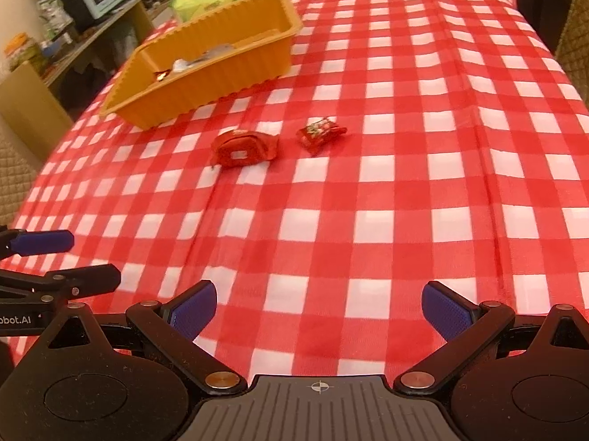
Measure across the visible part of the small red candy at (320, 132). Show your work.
Real size ≈ 3.5 cm
Edge pixels: (303, 145), (334, 122)
Apparent size = sqrt((334 - 303)^2 + (145 - 122)^2) = 39 px
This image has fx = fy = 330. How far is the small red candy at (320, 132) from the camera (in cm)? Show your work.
Depth = focal length * real size / apparent size = 330 * 3.5 / 39 = 29.6 cm
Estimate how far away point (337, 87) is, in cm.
34.9
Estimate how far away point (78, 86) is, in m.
1.049
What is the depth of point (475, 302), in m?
0.188
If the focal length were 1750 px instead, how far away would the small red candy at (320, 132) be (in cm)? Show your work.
Depth = focal length * real size / apparent size = 1750 * 3.5 / 39 = 157.1 cm
